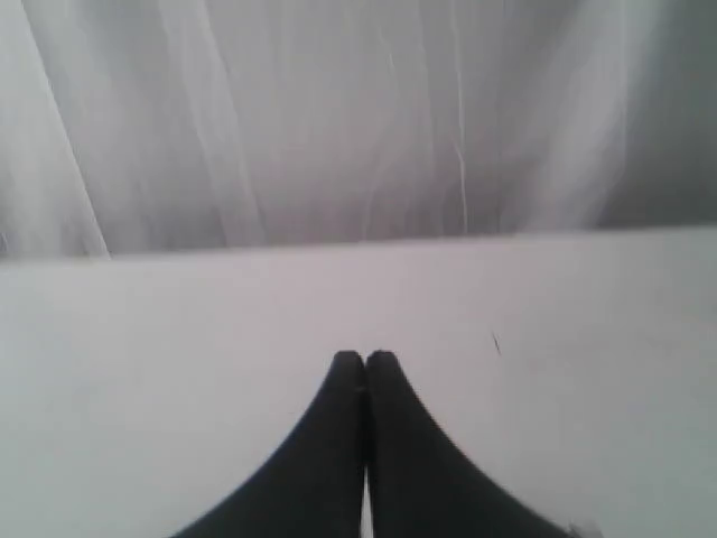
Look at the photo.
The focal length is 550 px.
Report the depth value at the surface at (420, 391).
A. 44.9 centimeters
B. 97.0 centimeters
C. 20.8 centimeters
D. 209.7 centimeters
A
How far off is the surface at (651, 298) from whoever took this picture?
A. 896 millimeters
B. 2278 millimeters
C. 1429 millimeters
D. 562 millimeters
D
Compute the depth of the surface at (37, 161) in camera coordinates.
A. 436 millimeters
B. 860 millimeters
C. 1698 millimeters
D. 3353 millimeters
B
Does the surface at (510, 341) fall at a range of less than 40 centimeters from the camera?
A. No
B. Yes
A
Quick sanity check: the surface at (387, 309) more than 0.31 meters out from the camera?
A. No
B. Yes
B
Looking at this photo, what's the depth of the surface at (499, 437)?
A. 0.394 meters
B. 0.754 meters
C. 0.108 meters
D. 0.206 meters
A
